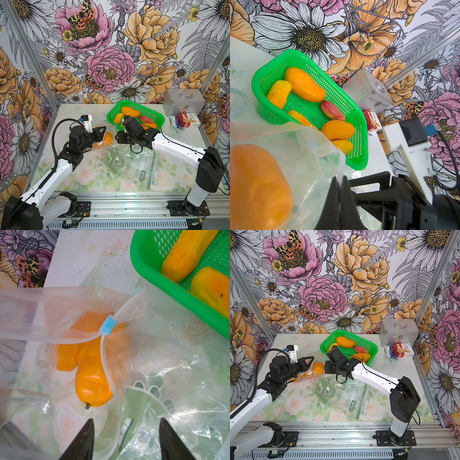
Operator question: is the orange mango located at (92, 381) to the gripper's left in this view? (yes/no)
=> Yes
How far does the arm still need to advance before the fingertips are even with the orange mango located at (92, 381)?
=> 7.7 cm
